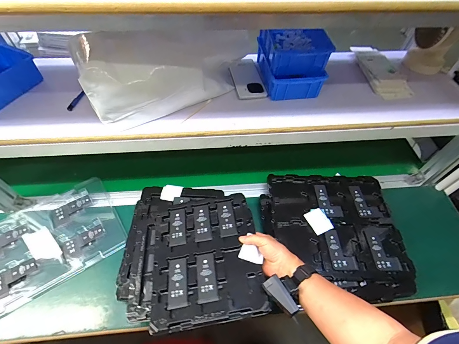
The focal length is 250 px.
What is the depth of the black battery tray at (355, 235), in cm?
65.7
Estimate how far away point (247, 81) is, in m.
0.65
